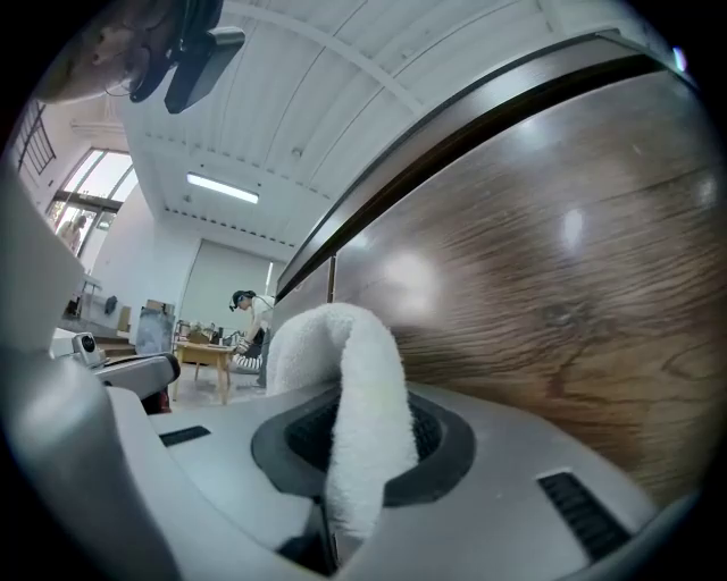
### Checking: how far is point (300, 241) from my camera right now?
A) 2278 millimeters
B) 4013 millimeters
B) 4013 millimeters

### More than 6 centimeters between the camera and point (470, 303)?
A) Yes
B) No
A) Yes

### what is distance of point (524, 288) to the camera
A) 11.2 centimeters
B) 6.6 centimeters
B) 6.6 centimeters

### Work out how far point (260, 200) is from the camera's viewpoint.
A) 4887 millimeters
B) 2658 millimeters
B) 2658 millimeters

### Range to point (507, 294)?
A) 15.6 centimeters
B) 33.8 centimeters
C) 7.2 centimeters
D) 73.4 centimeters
C) 7.2 centimeters

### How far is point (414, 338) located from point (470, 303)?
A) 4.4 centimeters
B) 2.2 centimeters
A) 4.4 centimeters

